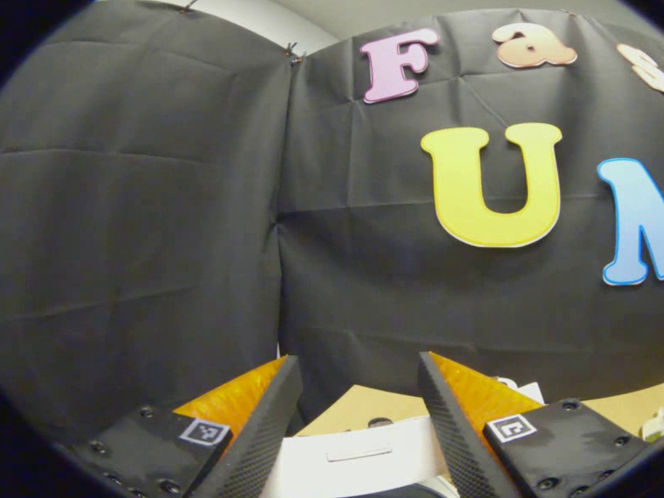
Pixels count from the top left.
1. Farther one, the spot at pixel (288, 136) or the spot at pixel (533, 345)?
The spot at pixel (288, 136).
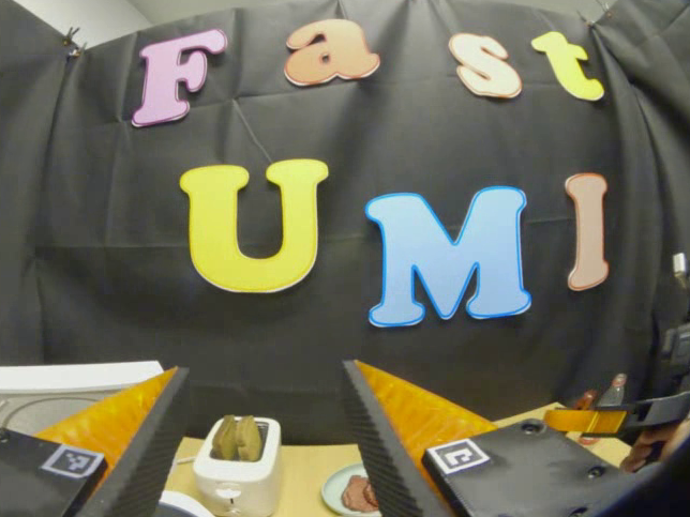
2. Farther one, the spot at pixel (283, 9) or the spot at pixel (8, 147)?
The spot at pixel (283, 9).
